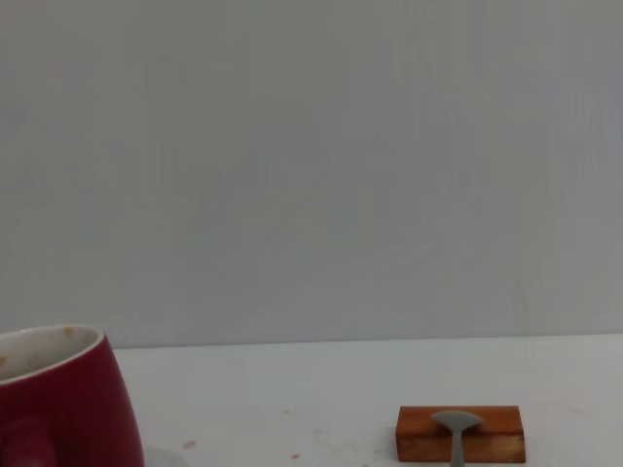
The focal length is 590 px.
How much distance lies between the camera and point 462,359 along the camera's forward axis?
0.41 metres

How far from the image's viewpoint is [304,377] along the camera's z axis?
41.1 cm

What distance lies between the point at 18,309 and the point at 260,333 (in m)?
0.22

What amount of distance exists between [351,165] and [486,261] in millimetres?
121

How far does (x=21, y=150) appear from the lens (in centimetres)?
47.7

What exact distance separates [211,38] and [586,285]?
0.32 metres

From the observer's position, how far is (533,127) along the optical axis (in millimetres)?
407

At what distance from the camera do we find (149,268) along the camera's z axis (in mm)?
487

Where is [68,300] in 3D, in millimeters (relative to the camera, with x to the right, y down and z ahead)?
(-214, 56, 511)

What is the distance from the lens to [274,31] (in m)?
0.42

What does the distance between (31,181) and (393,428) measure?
350 mm

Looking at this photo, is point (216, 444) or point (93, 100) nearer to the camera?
point (216, 444)

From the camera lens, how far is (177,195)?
46.5cm

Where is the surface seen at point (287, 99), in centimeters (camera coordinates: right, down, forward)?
(-2.2, -9.9, 43.0)

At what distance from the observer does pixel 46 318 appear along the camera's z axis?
52.2 centimetres

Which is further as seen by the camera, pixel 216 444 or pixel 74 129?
pixel 74 129

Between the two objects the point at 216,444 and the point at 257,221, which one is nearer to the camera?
the point at 216,444

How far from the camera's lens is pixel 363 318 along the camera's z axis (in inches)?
18.25

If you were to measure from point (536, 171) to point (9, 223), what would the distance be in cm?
42.1

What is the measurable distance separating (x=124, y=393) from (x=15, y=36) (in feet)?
1.06

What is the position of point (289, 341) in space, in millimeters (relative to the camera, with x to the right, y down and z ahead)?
(-23, 87, 481)
